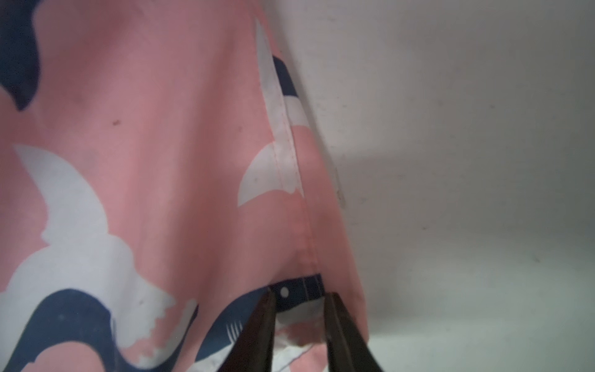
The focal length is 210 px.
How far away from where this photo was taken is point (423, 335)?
0.108 meters

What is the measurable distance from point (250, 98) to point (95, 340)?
11.5cm

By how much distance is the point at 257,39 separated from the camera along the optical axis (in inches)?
3.22

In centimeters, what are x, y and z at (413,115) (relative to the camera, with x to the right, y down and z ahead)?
(5.2, -2.9, 9.4)

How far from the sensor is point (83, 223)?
81 mm

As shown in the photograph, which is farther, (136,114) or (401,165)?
(401,165)

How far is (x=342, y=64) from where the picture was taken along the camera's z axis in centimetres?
9.0

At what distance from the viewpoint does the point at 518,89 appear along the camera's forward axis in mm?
96

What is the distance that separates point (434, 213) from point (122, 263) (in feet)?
0.453

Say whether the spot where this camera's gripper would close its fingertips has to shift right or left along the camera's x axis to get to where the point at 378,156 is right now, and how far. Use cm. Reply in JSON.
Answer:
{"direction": "right", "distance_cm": 3.6}

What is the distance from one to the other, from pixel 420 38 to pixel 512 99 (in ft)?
0.168

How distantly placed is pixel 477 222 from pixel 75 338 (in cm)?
18.7

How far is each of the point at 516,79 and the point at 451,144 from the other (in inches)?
1.57

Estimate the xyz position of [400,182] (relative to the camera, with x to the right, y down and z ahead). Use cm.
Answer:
(4.8, -0.1, 9.7)

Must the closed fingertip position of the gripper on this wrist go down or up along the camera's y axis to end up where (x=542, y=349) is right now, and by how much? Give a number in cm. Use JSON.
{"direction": "down", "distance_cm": 3.2}

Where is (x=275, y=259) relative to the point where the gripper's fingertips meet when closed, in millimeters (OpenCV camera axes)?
(-11, -18, 1)

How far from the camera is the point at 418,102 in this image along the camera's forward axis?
0.307ft

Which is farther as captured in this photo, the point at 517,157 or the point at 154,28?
the point at 517,157

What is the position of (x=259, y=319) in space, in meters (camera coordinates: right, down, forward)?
(-0.014, 0.045, 0.074)

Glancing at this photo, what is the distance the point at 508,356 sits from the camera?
0.366ft

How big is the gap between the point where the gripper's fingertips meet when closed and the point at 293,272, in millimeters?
13

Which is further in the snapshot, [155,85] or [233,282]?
[233,282]

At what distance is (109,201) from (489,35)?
0.172 meters

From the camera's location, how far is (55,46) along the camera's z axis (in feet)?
0.232

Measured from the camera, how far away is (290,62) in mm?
87
